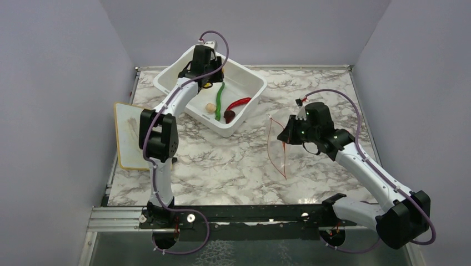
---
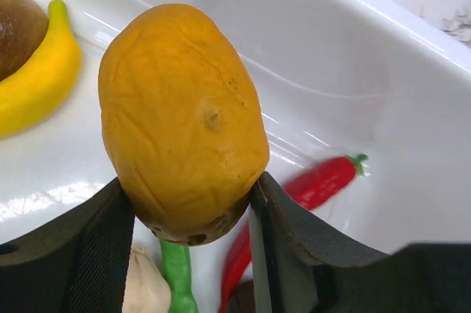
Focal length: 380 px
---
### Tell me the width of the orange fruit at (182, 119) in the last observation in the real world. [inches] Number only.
2.0

